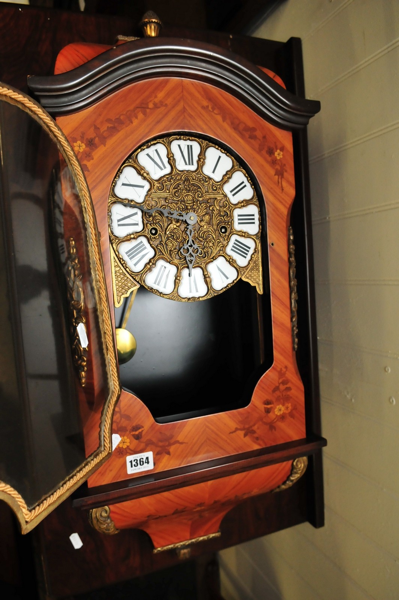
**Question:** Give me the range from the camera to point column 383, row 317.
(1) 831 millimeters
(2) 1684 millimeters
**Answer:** (1)

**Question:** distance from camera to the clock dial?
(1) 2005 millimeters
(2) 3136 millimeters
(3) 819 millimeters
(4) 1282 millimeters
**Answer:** (3)

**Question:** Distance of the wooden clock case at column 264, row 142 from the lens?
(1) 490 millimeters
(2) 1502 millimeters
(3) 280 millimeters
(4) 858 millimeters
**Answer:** (4)

